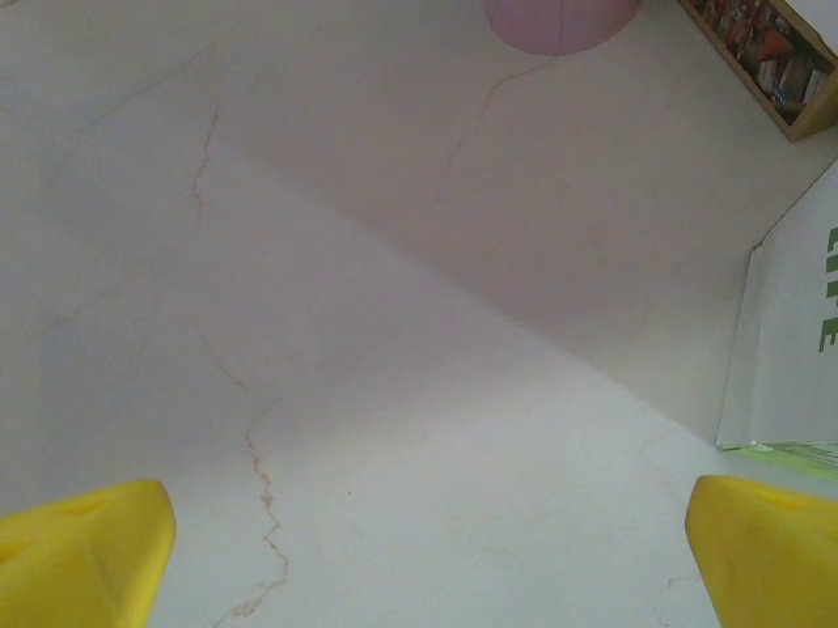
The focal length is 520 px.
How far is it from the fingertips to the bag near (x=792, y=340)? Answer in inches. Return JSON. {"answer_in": 6.5}
